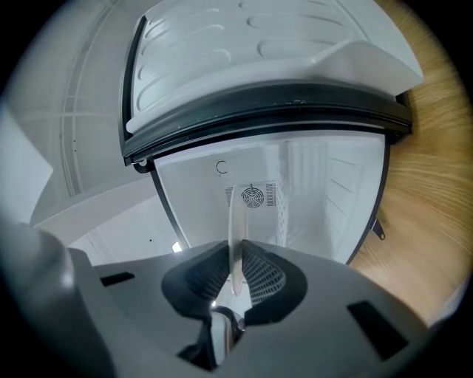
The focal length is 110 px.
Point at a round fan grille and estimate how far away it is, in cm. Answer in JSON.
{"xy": [253, 197], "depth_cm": 38.7}
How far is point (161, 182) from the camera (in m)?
0.197
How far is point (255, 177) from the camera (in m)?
0.365
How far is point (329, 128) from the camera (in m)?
0.110
